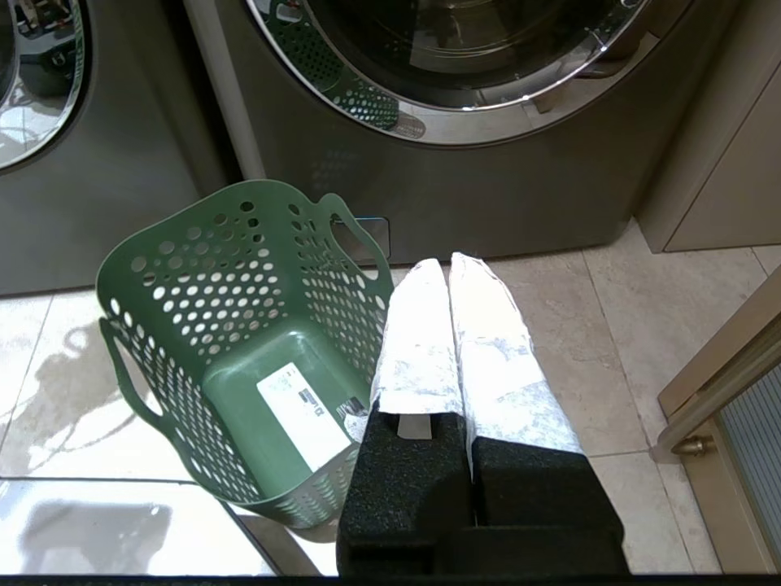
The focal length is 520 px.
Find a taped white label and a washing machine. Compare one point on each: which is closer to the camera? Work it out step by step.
Taped white label: pixel (316, 434), depth ~ 78.5 cm
Washing machine: pixel (52, 145), depth ~ 68.7 cm
Compare the depths: 68.7 < 78.5
Answer: washing machine
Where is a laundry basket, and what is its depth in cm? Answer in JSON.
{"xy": [243, 306], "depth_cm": 80.5}
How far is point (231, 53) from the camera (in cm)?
61.2
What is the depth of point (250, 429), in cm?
79.2
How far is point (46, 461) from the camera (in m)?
0.762
